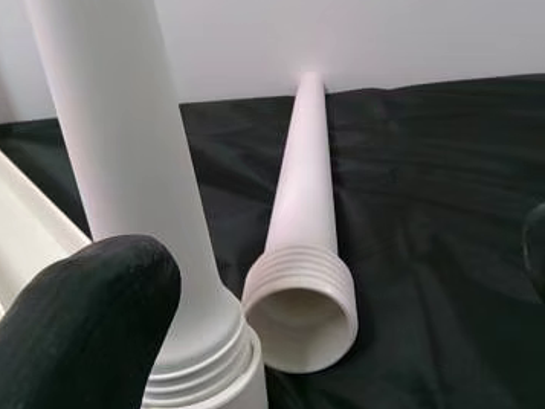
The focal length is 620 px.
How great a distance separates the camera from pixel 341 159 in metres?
0.471

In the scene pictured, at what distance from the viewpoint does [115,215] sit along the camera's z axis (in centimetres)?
18.9

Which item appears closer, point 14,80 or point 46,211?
point 46,211

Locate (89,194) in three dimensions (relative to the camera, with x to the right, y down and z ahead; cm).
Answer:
(-5.6, -0.3, 19.1)

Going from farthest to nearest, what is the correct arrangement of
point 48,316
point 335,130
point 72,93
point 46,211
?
point 335,130
point 46,211
point 72,93
point 48,316

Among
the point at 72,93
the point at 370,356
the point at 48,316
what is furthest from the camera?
the point at 370,356

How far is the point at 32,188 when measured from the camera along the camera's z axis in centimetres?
42.3

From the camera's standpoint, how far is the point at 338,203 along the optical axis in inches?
16.15

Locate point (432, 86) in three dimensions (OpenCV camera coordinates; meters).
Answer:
(0.155, -0.115, 0.589)

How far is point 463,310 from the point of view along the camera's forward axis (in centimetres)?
29.6

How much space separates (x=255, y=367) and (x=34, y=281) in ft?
0.457

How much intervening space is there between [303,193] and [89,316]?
272 mm

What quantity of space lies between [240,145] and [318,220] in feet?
0.797

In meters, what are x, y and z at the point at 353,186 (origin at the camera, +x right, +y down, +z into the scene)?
(0.056, -0.012, 0.427)

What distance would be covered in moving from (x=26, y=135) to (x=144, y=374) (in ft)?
1.895

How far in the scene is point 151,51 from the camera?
0.587ft

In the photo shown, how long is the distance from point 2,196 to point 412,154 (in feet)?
1.009

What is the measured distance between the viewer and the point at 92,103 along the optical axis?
176 mm

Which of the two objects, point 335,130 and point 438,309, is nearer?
point 438,309

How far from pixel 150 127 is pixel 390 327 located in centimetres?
16.0

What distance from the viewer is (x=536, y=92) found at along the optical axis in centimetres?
54.1

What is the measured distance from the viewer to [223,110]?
0.621m

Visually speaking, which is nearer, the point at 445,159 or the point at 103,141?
the point at 103,141
